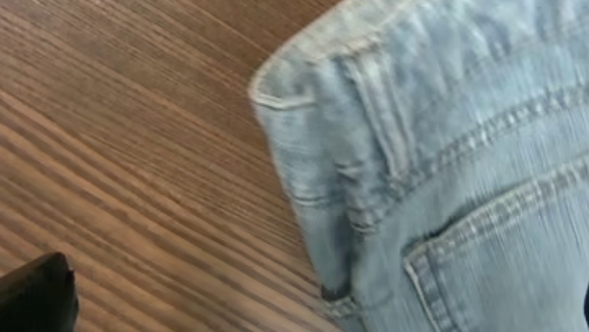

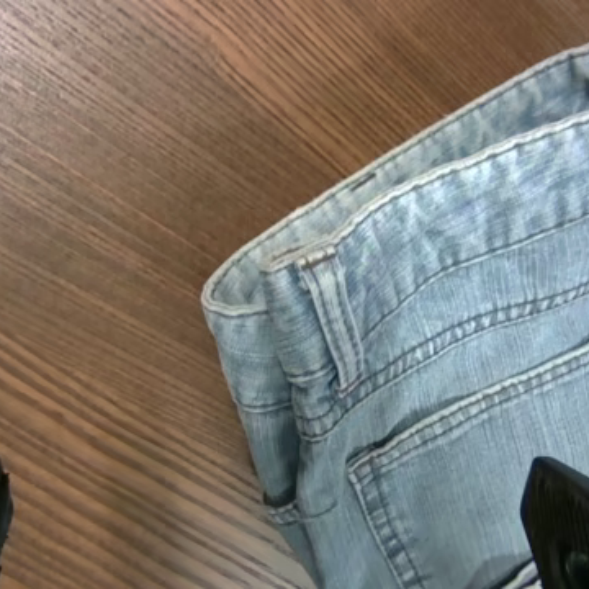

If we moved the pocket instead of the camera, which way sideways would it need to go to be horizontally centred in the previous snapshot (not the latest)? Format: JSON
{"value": "left"}

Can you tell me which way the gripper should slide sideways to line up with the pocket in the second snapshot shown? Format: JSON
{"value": "right"}

